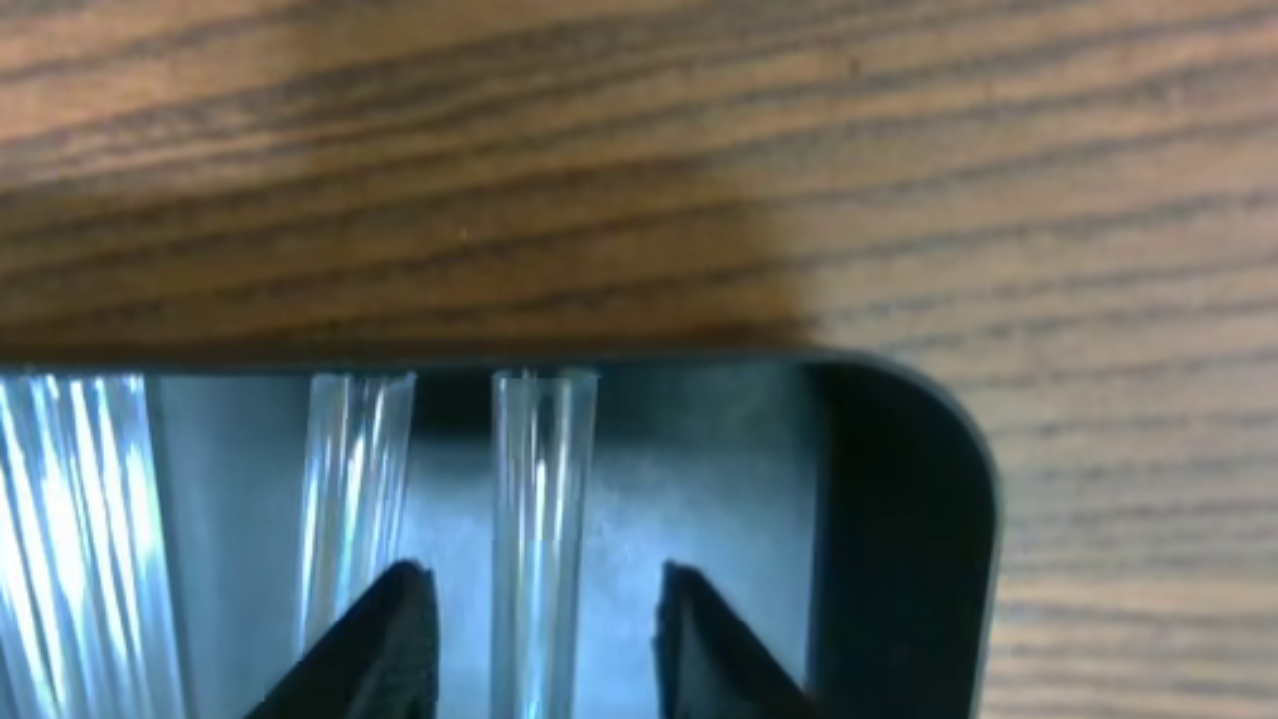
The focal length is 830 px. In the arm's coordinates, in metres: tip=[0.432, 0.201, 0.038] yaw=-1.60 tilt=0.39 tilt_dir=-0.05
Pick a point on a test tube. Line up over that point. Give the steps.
Test tube: at (543, 402)
Spot straight below the gripper: (569, 460)
Gap right in the picture: about -0.004 m
Gap up in the picture: about 0.010 m
Picture right, in the arm's axes = (cos(yaw), sin(yaw)) = (cos(-1.60), sin(-1.60)) = (-0.029, -1.000)
Picture up, in the arm's axes = (-sin(yaw), cos(yaw)) = (1.000, -0.029)
Move = gap right * picture right + gap up * picture up = -0.004 * (-0.029, -1.000) + 0.010 * (1.000, -0.029) = (0.010, 0.004) m
Target = tip + move = (0.432, 0.201) + (0.010, 0.004) = (0.442, 0.205) m
Length of the move = sqrt(0.010^2 + 0.004^2) = 0.011 m
Lined up to begin with (within 0.02 m)? 0.011 < 0.02, so yes
